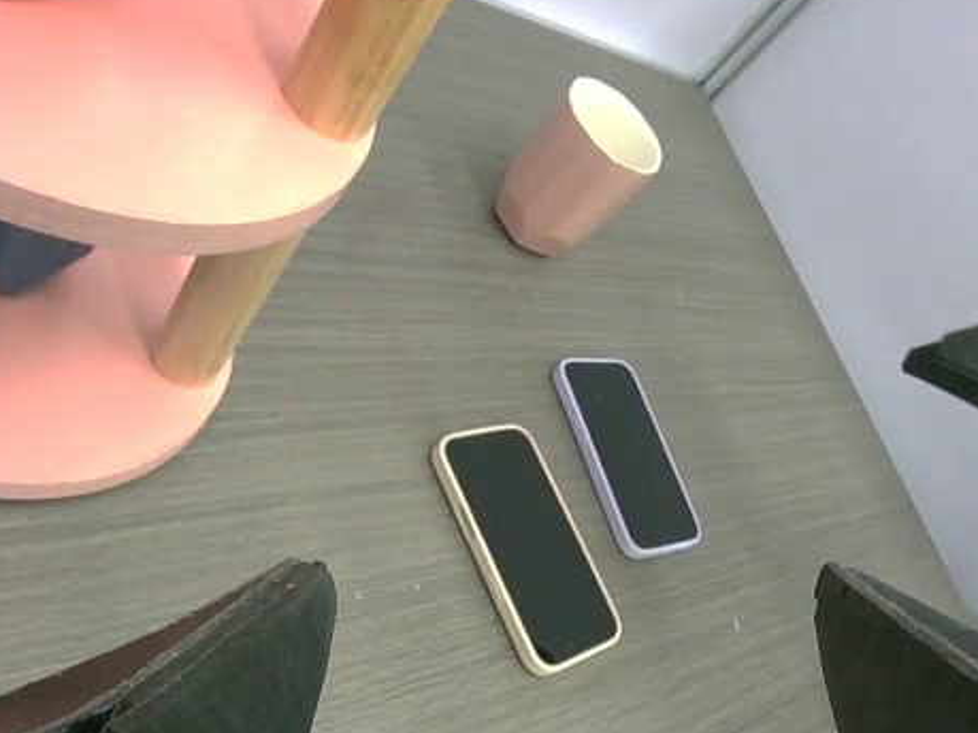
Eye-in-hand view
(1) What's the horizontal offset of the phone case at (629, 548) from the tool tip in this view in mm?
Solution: Right: 30 millimeters
